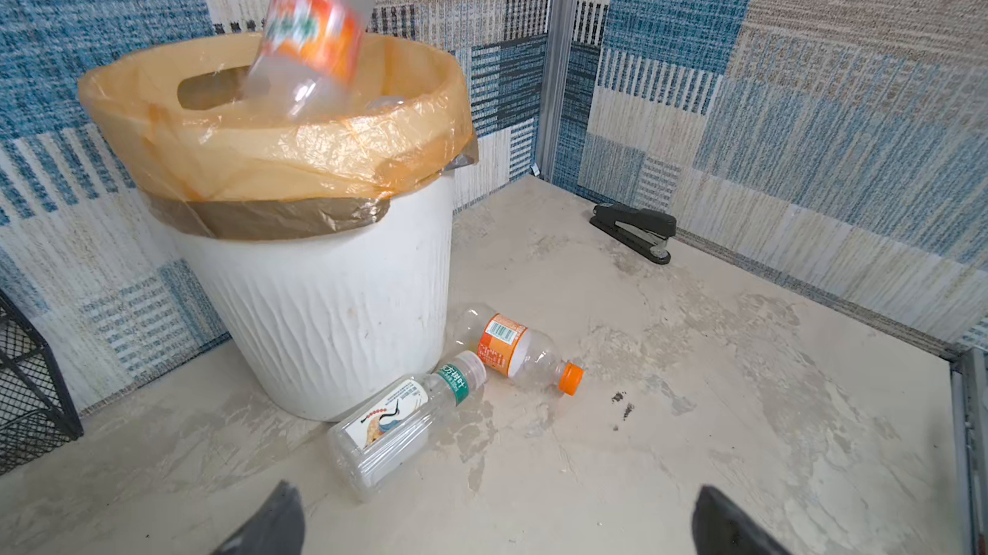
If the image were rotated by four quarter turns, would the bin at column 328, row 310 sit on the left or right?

left

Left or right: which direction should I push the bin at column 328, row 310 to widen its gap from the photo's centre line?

left

